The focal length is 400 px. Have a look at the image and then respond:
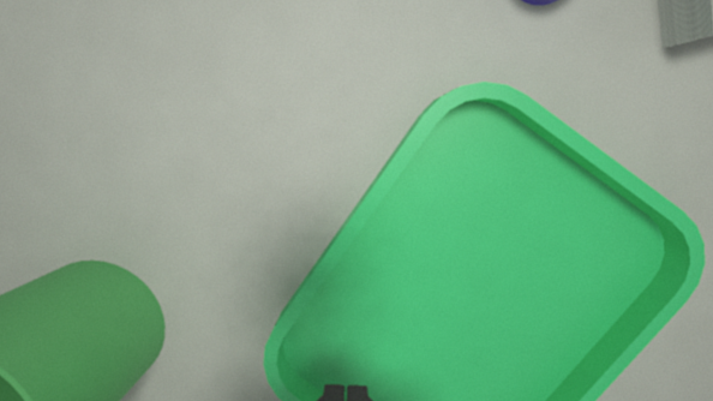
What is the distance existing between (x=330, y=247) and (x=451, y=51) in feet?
0.424

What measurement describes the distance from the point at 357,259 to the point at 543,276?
0.114 metres

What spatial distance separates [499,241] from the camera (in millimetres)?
240

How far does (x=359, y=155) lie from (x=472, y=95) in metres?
0.071

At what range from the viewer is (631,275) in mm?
242

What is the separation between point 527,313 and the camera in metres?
0.248

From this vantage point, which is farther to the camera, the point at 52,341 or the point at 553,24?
the point at 553,24

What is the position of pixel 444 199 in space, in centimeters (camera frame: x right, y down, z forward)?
(5.2, 0.0, 23.7)

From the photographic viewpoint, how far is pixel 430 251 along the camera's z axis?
24.2cm

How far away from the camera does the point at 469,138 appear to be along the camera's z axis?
0.754 feet

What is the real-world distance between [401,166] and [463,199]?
4.9 centimetres

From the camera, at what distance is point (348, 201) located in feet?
0.792

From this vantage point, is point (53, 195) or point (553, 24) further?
point (53, 195)

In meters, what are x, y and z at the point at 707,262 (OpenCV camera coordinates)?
(0.214, 0.038, 0.242)

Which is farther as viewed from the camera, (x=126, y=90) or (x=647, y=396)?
(x=647, y=396)

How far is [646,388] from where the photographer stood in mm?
258

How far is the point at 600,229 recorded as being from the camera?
0.779 feet
